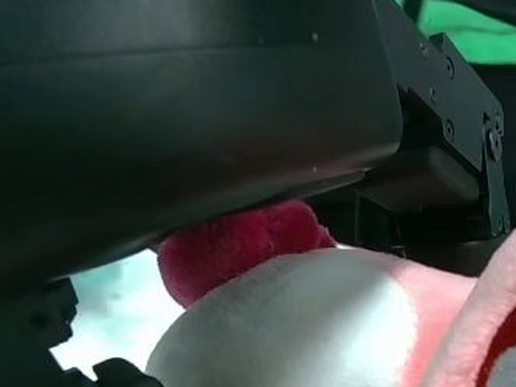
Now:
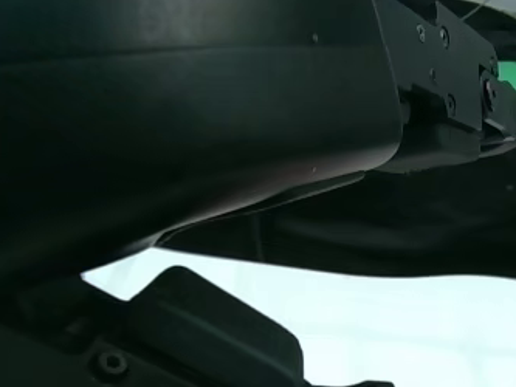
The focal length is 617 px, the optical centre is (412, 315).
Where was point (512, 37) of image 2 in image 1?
out of view
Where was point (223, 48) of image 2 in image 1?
on the gripper
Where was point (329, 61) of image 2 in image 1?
on the gripper
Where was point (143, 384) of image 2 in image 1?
on the gripper
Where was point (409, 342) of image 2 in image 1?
hidden
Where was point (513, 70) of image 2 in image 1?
out of view
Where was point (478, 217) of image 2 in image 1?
out of view
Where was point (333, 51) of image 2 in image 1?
on the gripper
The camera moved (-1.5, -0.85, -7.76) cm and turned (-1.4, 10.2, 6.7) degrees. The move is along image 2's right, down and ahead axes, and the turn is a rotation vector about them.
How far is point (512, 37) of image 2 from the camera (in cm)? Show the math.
In image 1: out of view, so can't triangulate
Estimated depth ≈ 103.7 cm
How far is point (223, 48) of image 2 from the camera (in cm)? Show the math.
In image 1: it moves with the camera, so can't triangulate
Estimated depth ≈ 6.3 cm
